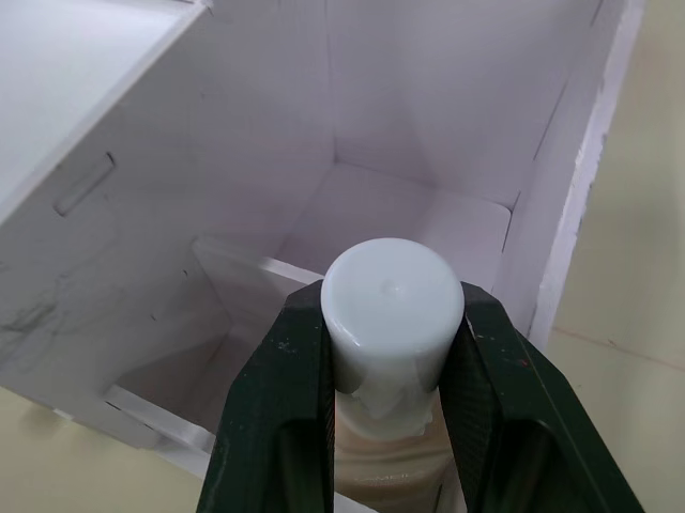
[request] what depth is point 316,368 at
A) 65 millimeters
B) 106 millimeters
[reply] A
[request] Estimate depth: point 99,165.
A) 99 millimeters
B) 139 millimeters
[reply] A
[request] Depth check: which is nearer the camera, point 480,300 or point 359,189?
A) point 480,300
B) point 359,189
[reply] A
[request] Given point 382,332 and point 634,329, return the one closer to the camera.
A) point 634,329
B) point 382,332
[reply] B
